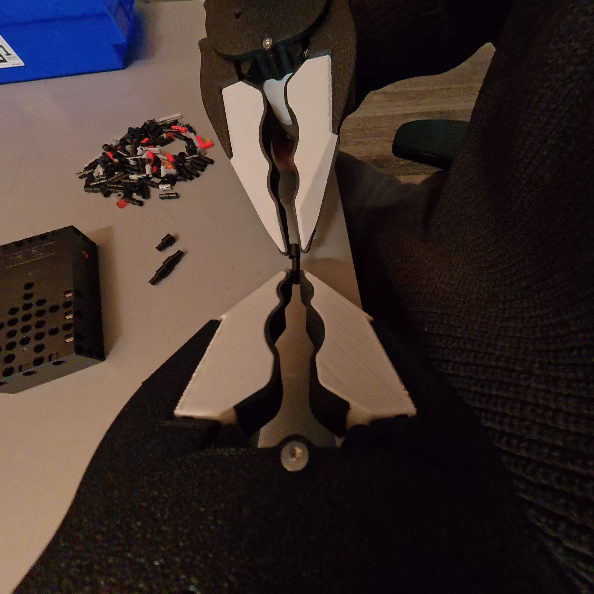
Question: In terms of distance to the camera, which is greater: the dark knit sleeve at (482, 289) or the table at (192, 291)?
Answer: table

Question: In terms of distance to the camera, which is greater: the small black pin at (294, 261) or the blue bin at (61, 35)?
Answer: blue bin

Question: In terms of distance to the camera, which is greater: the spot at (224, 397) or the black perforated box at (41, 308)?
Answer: black perforated box at (41, 308)

